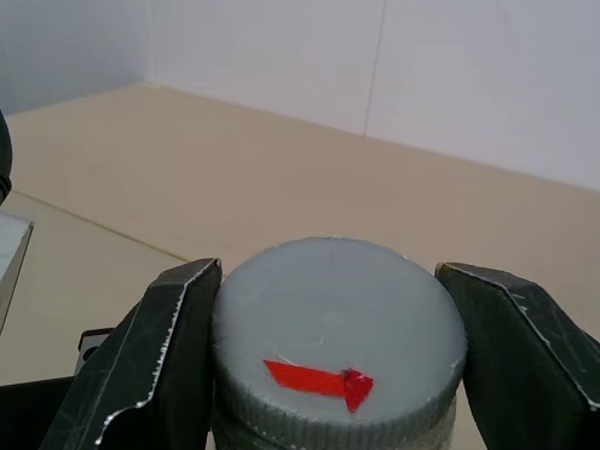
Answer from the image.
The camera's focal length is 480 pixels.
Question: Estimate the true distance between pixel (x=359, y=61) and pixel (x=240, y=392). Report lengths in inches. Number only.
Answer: 25.2

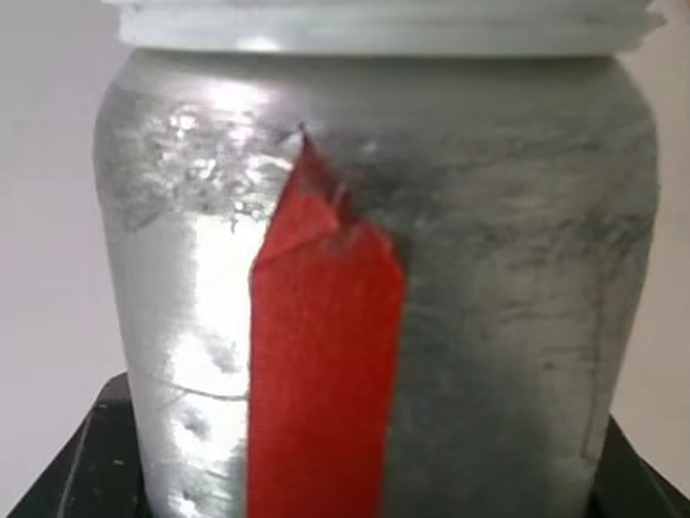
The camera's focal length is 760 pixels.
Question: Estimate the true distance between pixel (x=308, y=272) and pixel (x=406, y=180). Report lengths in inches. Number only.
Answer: 0.4

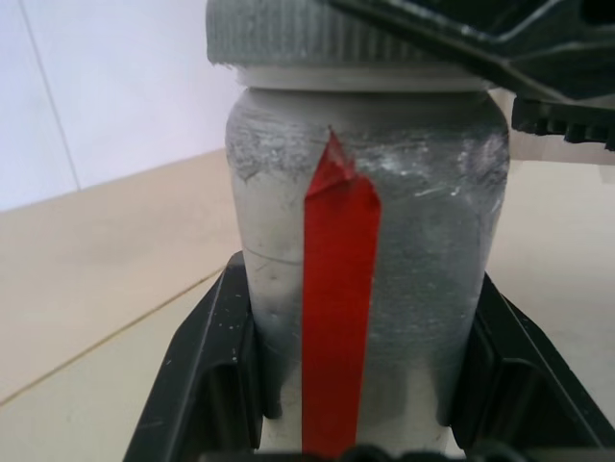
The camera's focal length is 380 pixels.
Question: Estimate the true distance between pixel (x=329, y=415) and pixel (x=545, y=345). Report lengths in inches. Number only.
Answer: 1.5

